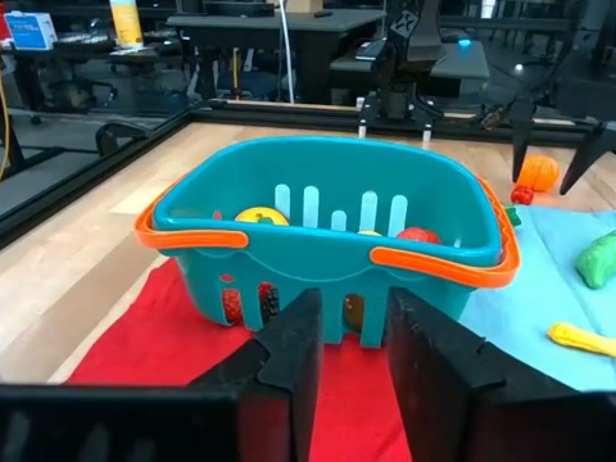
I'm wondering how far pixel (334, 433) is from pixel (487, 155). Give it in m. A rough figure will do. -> 0.54 metres
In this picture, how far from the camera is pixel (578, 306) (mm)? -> 328 millimetres
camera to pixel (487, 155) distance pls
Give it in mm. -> 637 millimetres
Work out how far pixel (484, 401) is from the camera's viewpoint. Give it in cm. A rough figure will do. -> 5 centimetres
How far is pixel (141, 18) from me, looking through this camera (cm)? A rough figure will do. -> 209 centimetres
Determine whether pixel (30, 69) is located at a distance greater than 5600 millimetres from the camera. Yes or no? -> no
